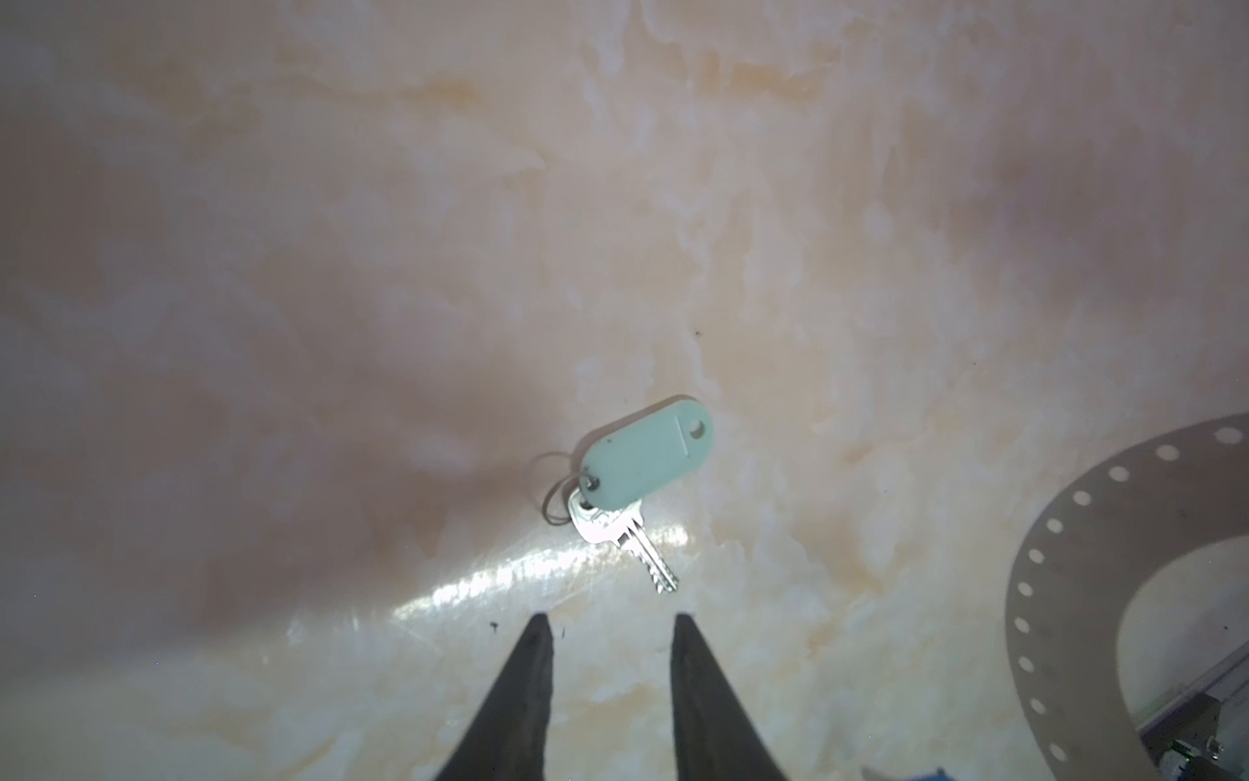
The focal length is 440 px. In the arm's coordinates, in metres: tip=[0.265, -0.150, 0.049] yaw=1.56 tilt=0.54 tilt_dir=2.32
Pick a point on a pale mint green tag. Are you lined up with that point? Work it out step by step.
Pale mint green tag: pixel (645, 457)
Going straight down, the gripper lands at: (556, 550)
Offset right in the picture ≈ 0.030 m
Offset up in the picture ≈ 0.025 m
Picture right, in the arm's axes = (cos(yaw), sin(yaw)) = (cos(1.56), sin(1.56)) = (0.011, 1.000)
Picture up, in the arm's axes = (-sin(yaw), cos(yaw)) = (-1.000, 0.011)
Move = offset right × picture right + offset up × picture up = 0.030 × (0.011, 1.000) + 0.025 × (-1.000, 0.011) = (-0.025, 0.030) m
New position = tip + move = (0.265, -0.150) + (-0.025, 0.030) = (0.240, -0.120) m
Distance to move = √((-0.025)² + 0.030²) = 0.039 m
Lined up (within 0.02 m)? 0.039 ≥ 0.02, so no
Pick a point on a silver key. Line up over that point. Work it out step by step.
Silver key: pixel (618, 534)
Going straight down, the gripper lands at: (556, 550)
Offset right in the picture ≈ 0.021 m
Offset up in the picture ≈ 0.001 m
Picture right, in the arm's axes = (cos(yaw), sin(yaw)) = (cos(1.56), sin(1.56)) = (0.011, 1.000)
Picture up, in the arm's axes = (-sin(yaw), cos(yaw)) = (-1.000, 0.011)
Move = offset right × picture right + offset up × picture up = 0.021 × (0.011, 1.000) + 0.001 × (-1.000, 0.011) = (-0.001, 0.021) m
New position = tip + move = (0.265, -0.150) + (-0.001, 0.021) = (0.264, -0.129) m
Distance to move = √((-0.001)² + 0.021²) = 0.021 m
Lined up before moving (within 0.02 m)? 0.021 ≥ 0.02, so no
